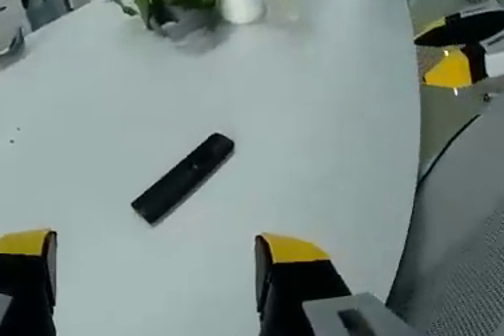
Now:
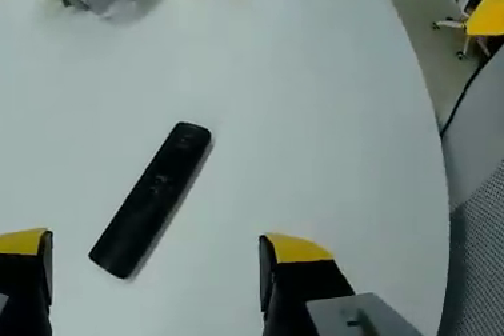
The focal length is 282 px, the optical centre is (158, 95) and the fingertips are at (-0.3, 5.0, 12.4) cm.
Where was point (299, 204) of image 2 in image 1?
[283, 206]
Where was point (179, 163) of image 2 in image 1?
[207, 159]
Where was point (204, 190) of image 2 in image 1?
[220, 181]
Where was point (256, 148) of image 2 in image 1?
[264, 162]
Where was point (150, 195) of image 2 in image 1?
[183, 175]
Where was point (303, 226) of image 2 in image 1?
[294, 226]
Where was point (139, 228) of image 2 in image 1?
[169, 194]
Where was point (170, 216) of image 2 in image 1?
[189, 193]
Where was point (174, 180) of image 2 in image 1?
[199, 170]
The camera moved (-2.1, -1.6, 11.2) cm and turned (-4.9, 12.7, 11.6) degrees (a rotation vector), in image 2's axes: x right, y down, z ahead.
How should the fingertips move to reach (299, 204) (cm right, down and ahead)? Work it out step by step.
In image 1: (283, 206)
Lens distortion: large, but it mostly cancels out here
Corrected for the turn = (283, 206) rotated by (4.9, -12.7, -11.6) degrees = (227, 154)
Shift in x = 227 - 299 = -72 px
Pixels from centre = 227 - 158 = 69 px
Depth = (focal length × move right - pixels from centre × move ahead) / shift = (282 × (-2.1) - 69 × 11.2) / (-72) = (-592.2 - 772.8) / (-72) = -1365 / (-72) = 19.0 cm
Right of the camera ≈ 11.1 cm
Down from the camera ≈ 8.5 cm
Offset = (right, down, depth) - fingertips = (11.1, 8.5, 19.0) - (-0.3, 5.0, 12.4) = (11.4, 3.5, 6.6) cm
Would closing now pinch that exact spot? no
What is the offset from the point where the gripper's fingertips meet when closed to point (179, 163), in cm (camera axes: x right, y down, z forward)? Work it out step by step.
In image 1: (207, 159)
Lens distortion: small
Corrected for the turn = (207, 159) rotated by (4.9, -12.7, -11.6) degrees = (153, 129)
Shift in y = 129 - 163 = -34 px
Pixels from centre = 129 - 95 = 34 px
Depth = (focal length × move down - pixels from centre × move ahead) / shift = (282 × (-1.6) - 34 × 11.2) / (-34) = (-451.2 - 380.8) / (-34) = -832 / (-34) = 24.5 cm
Right of the camera = (x - centre x) × depth / focal length = (179 - 158) × 24.5 / 282 = 1.8 cm
Down from the camera = (y - centre y) × depth / focal length = (163 - 95) × 24.5 / 282 = 5.9 cm
Offset = (right, down, depth) - fingertips = (1.8, 5.9, 24.5) - (-0.3, 5.0, 12.4) = (2.1, 0.9, 12.1) cm
Would closing now pinch that exact spot? no
